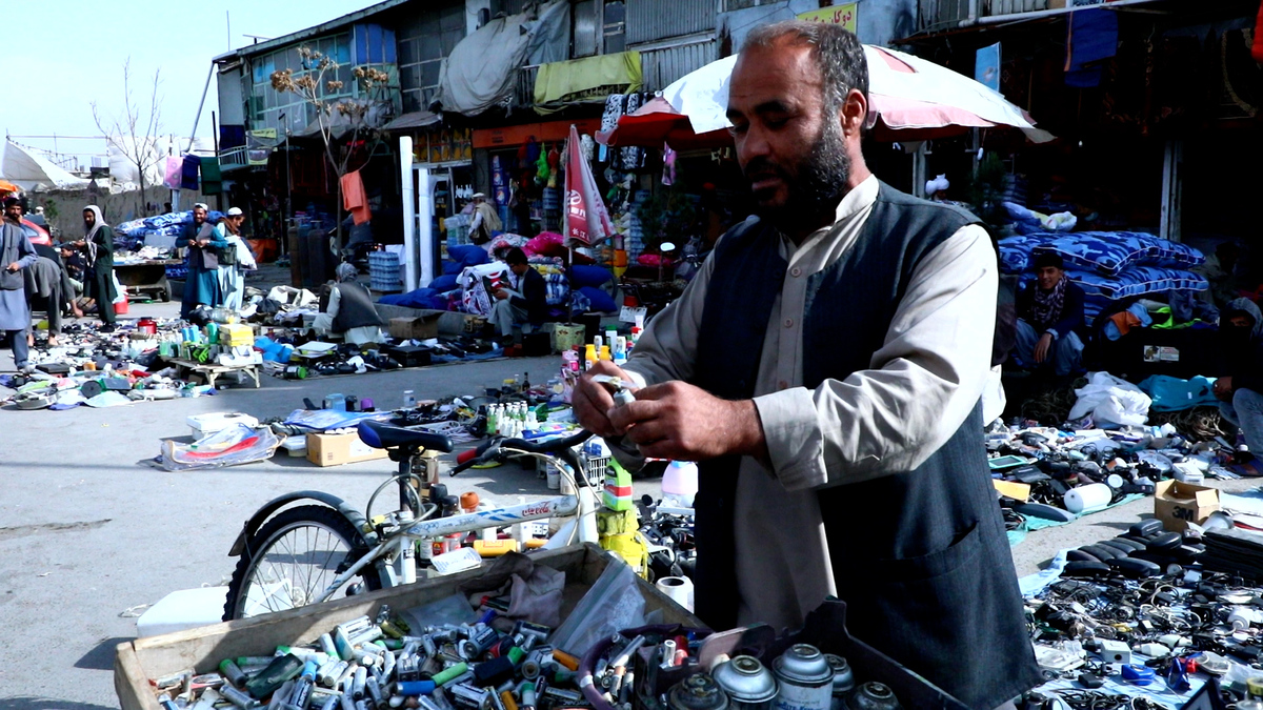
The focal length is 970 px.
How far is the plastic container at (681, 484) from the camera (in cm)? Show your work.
Endpoints: (679, 461), (679, 507)
Physical span ≈ 30.2 cm
Span in the image = 507 − 461 = 46 px
Depth = focal length × physical span / span in the image = 970 × 30.2 / 46 = 636.8 cm
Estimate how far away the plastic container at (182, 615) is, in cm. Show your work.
Endpoints: (138, 618), (225, 601)
Physical span ≈ 38.7 cm
Span in the image = √((225 − 138)² + (618 − 601)²) = 89 px
Depth = focal length × physical span / span in the image = 970 × 38.7 / 89 = 421.8 cm
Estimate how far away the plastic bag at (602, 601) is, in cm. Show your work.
Endpoints: (630, 567), (564, 651)
Physical span ≈ 25.1 cm
Span in the image = √((630 − 564)² + (651 − 567)²) = 107 px
Depth = focal length × physical span / span in the image = 970 × 25.1 / 107 = 227.5 cm
